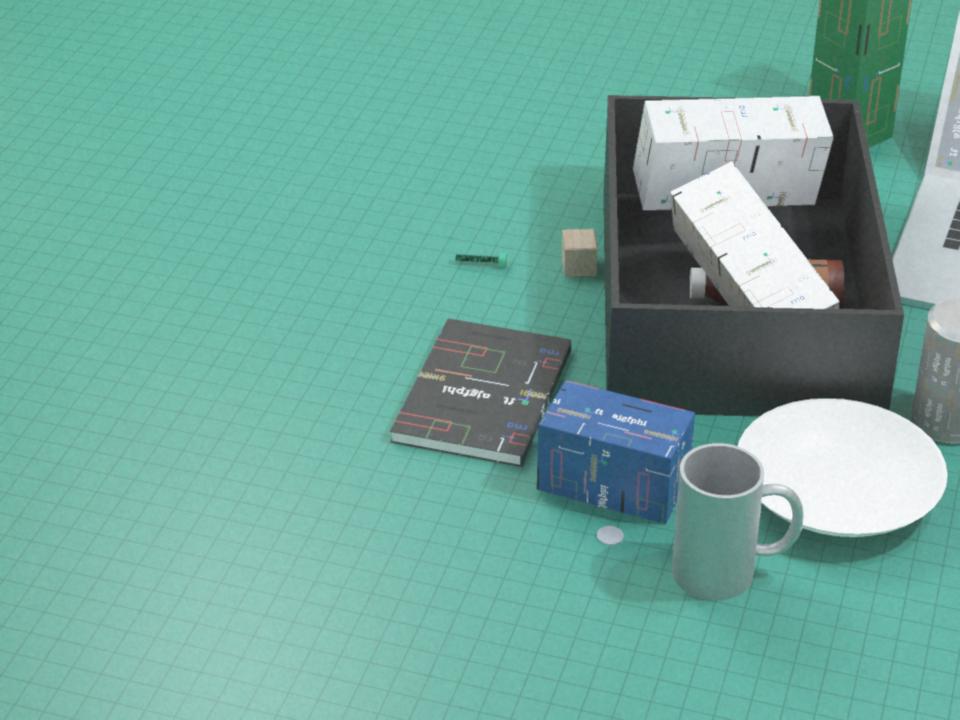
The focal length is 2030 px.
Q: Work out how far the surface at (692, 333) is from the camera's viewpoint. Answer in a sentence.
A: The range from the camera to the surface at (692, 333) is 183 centimetres.
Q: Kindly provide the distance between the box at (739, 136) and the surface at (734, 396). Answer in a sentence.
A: The actual distance between the box at (739, 136) and the surface at (734, 396) is close to 28 centimetres.
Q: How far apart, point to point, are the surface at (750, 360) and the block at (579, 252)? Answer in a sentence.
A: The distance of the surface at (750, 360) from the block at (579, 252) is about 27 centimetres.
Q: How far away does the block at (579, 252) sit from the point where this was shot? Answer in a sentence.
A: The camera sees the block at (579, 252) at a depth of 204 centimetres.
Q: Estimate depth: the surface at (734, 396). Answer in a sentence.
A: Looking through the camera, the surface at (734, 396) is about 187 centimetres away.
